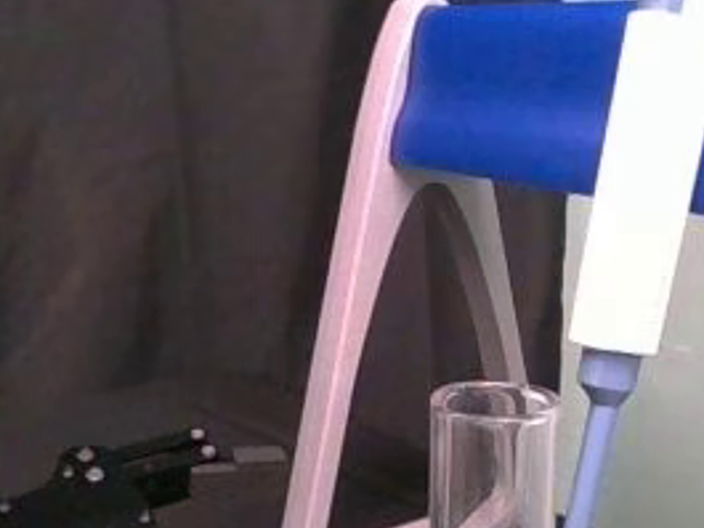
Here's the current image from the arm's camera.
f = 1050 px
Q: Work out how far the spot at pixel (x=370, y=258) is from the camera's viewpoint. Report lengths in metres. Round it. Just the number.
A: 0.48
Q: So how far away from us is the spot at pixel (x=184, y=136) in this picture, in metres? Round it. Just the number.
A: 0.78
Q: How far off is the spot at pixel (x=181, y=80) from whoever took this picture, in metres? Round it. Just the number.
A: 0.77
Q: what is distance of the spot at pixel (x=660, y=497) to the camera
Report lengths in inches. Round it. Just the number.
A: 37
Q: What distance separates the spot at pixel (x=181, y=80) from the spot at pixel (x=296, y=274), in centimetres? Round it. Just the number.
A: 18
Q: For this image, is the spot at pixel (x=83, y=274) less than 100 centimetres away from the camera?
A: Yes
